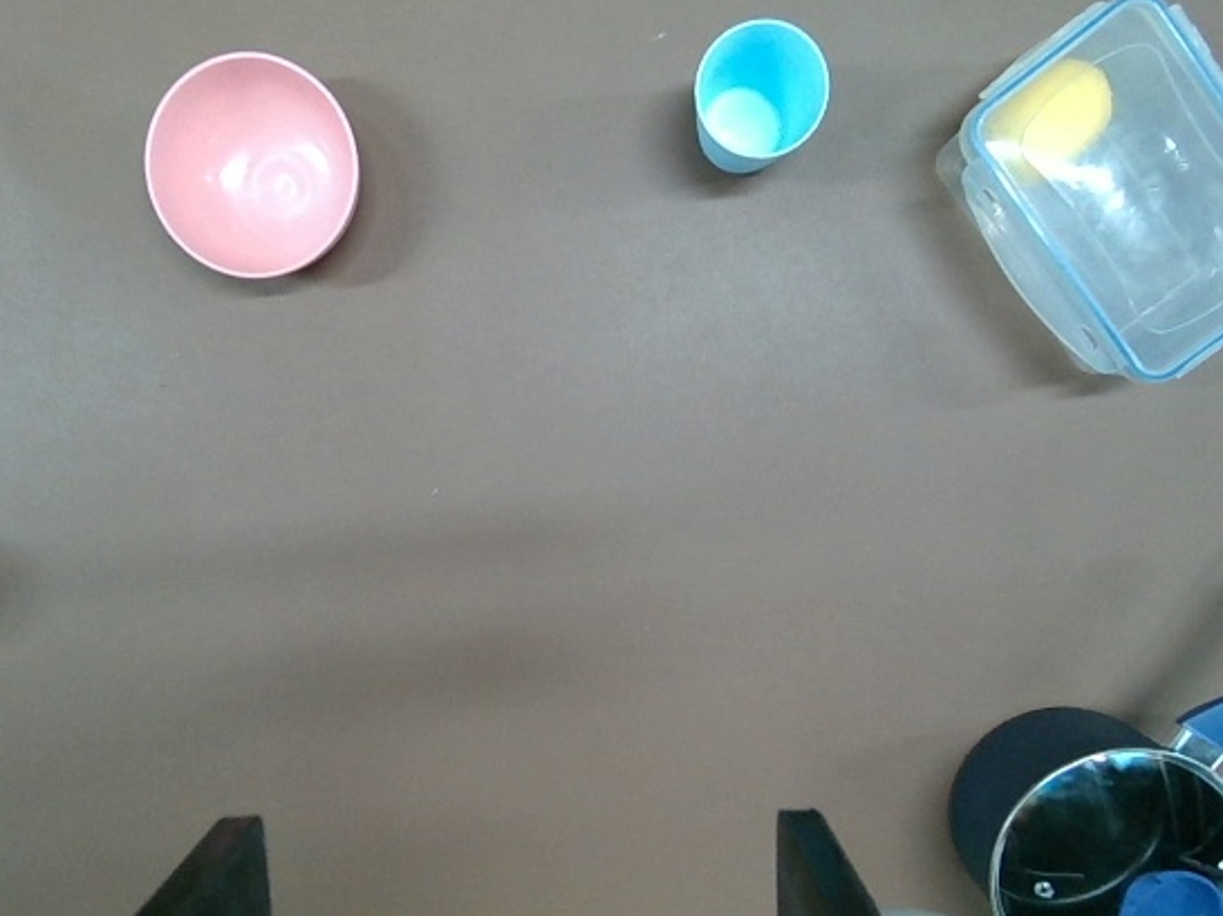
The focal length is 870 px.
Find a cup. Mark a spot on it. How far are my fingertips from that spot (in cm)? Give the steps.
Where the fingertips would meet: pixel (526, 822), depth ≈ 16.4 cm
Cup: pixel (764, 83), depth ≈ 55.3 cm
Forward = object depth - fingertip depth = 55.3 - 16.4 = 38.9 cm
Right of the fingertips ≈ 12.7 cm
Down from the fingertips ≈ -33.2 cm
Distance = √(forward² + right² + down²) = √(38.9² + 12.7² + (-33.2)²) = 52.7 cm
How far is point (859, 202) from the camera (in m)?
0.571
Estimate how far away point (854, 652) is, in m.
0.616
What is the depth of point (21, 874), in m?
0.665
